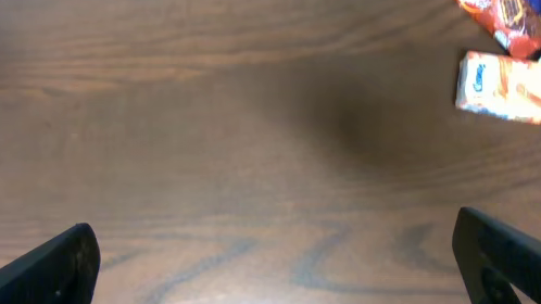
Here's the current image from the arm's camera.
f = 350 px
Check the distance from my fingertips to the small orange tissue packet near [504, 83]. (in millimeters) Return JSON.
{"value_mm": 310}
